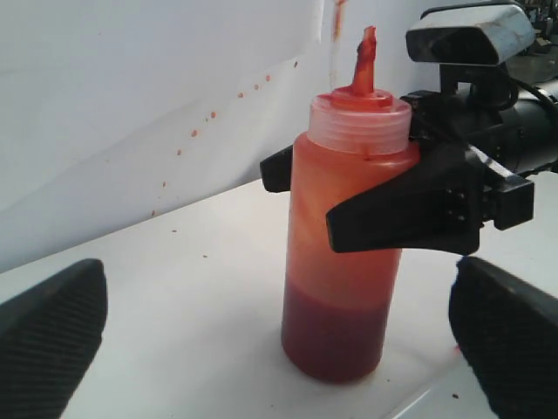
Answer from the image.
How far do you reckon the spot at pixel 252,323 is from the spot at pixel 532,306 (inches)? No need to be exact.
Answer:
10
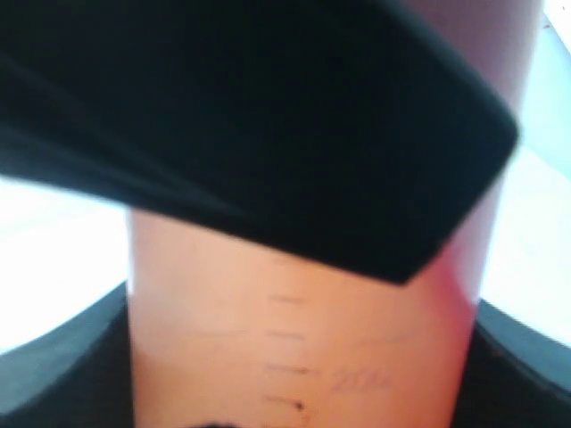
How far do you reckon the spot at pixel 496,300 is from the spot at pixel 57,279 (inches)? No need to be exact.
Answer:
17
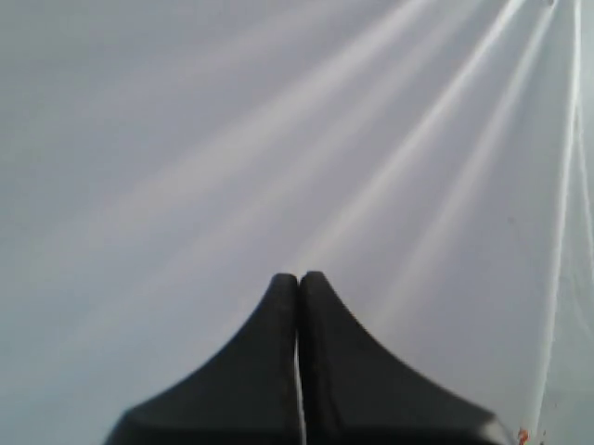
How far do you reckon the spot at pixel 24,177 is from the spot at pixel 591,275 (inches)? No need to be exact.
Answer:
30
